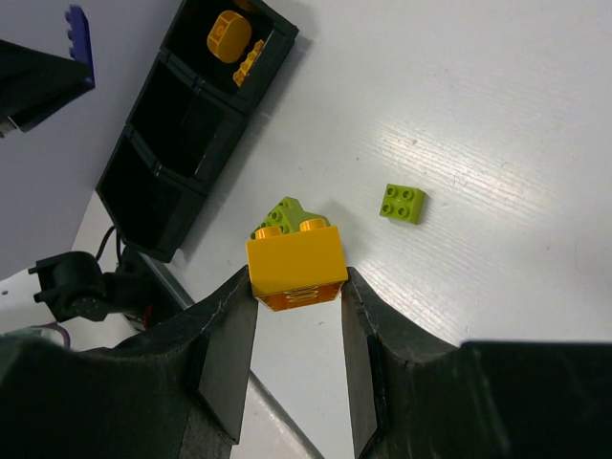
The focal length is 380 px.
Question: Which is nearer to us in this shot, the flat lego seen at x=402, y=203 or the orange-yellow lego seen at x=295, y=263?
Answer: orange-yellow lego

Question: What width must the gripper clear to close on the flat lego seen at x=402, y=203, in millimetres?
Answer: 37

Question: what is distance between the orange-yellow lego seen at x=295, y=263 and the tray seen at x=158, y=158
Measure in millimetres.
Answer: 435

